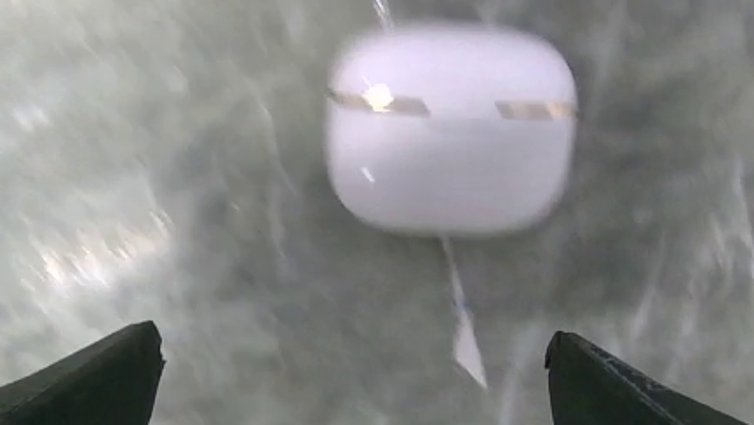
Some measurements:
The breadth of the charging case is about 0.054 metres.
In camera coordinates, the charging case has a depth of 0.142 metres.
